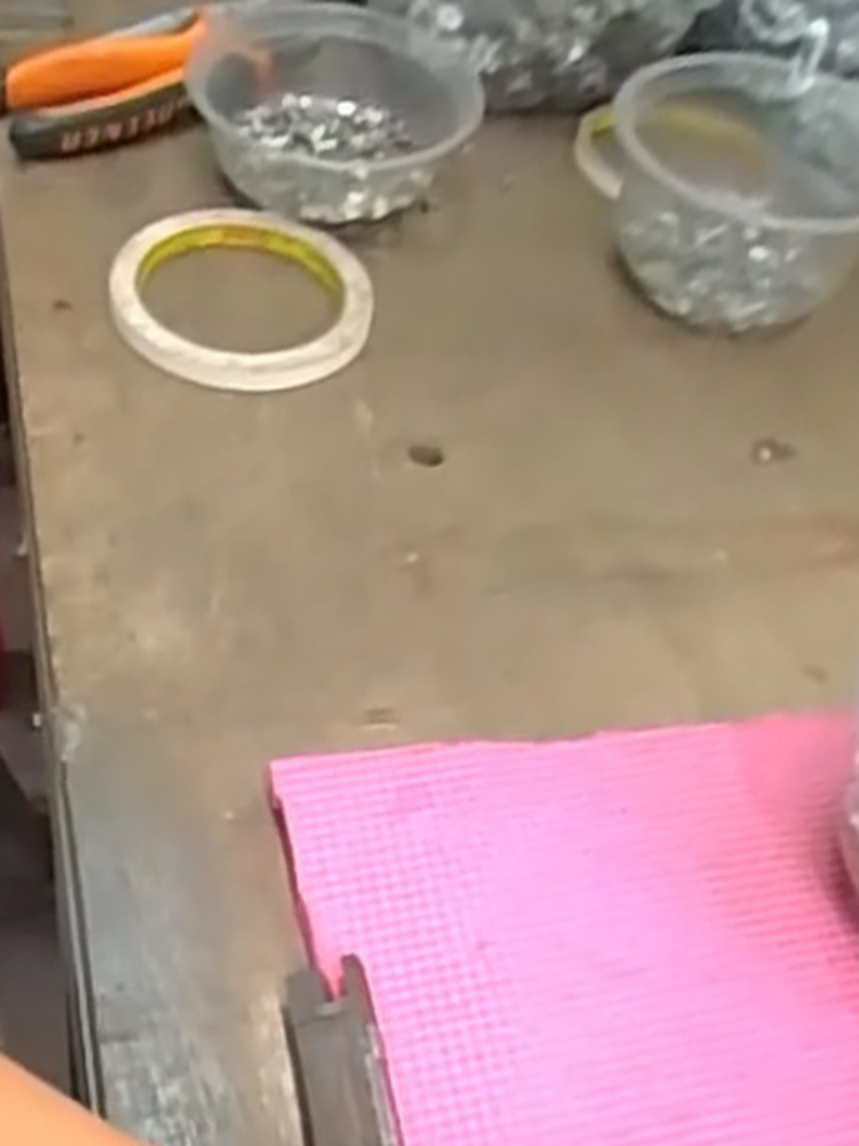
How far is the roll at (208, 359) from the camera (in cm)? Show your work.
Edge pixels: (109, 301), (374, 301)
Physical span: about 10.0 cm
Apparent span = 374 - 109 = 265 px
Focal length: about 1430 px
Distance = focal length * physical span / apparent span = 1430 * 10.0 / 265 = 54.0 cm
